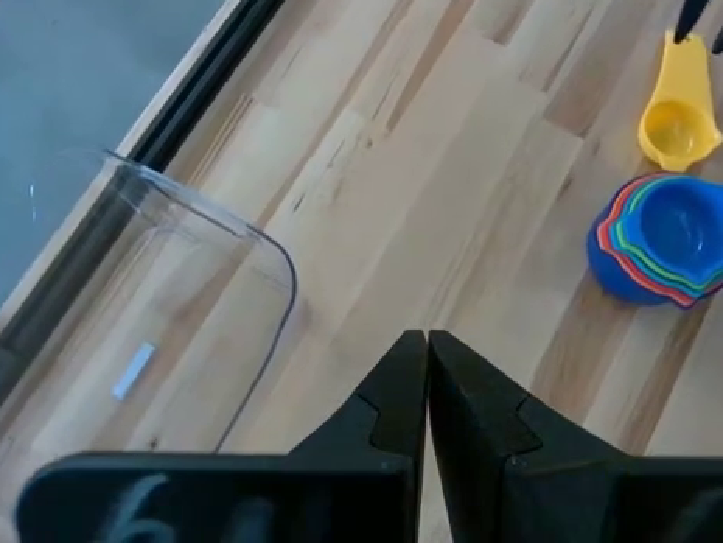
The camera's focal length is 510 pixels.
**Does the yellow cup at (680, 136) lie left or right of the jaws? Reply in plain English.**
For the yellow cup at (680, 136), it's right.

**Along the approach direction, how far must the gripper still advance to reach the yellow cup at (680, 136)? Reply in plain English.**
Still 294 mm.

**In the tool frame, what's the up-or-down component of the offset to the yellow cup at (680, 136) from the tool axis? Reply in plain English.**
Around 20 mm up, I think.

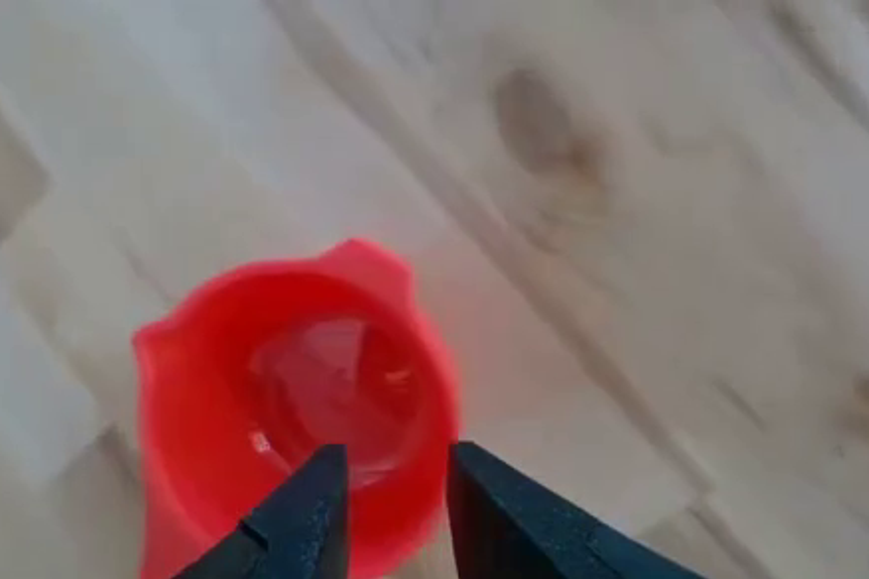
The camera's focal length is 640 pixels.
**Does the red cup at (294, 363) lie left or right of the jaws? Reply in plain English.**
For the red cup at (294, 363), it's left.

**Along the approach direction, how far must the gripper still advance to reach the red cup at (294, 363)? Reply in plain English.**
Still 72 mm.

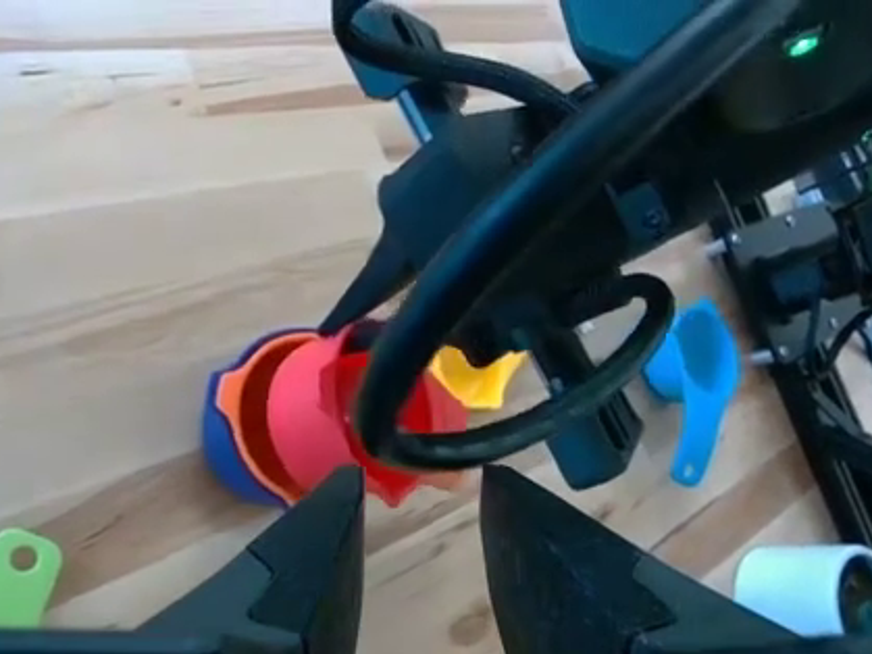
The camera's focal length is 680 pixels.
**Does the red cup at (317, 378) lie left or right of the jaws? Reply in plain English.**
For the red cup at (317, 378), it's left.

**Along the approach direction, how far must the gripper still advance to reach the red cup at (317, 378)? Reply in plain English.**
Still 158 mm.

